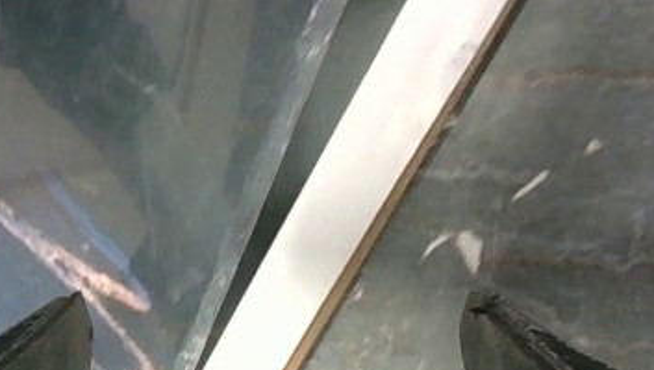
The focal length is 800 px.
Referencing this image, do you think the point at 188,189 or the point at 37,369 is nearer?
the point at 37,369

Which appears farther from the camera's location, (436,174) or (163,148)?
(163,148)

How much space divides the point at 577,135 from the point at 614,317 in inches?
1.33

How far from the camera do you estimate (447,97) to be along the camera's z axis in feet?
0.493

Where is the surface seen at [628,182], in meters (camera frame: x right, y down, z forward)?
(0.052, 0.000, 0.141)

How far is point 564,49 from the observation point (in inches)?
5.57

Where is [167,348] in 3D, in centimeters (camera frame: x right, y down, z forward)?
(-3.9, 4.0, 19.3)

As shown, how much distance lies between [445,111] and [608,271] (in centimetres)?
4.1

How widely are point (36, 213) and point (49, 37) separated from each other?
4.6cm

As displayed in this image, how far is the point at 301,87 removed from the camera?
0.163 metres

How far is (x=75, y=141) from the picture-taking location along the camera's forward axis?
0.636ft

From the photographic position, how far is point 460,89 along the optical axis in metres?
0.150

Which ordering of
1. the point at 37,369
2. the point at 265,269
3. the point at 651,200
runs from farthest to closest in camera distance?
the point at 265,269, the point at 651,200, the point at 37,369

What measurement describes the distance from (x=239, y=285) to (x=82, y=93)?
0.060 metres

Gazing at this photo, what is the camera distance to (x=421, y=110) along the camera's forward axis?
0.153 m

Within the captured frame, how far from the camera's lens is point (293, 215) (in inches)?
6.67

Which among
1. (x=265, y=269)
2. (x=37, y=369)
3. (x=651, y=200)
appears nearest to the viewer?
(x=37, y=369)

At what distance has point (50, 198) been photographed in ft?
0.660

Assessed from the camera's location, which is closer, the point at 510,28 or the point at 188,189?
the point at 510,28

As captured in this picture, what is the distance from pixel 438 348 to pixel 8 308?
124 mm

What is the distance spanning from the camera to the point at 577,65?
141 millimetres

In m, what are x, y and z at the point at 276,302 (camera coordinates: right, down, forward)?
(-0.011, 0.026, 0.176)
